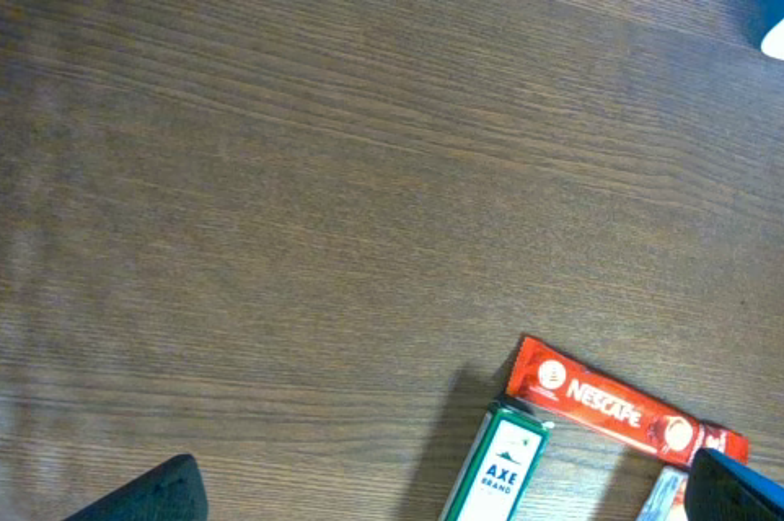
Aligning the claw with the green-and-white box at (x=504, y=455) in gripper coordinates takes 29 mm to the right and 121 mm down.
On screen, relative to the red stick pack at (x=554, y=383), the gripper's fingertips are lower.
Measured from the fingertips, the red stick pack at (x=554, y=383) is 207 mm away.
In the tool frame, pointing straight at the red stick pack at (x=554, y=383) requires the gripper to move down.
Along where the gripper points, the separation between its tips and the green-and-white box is 136 mm.
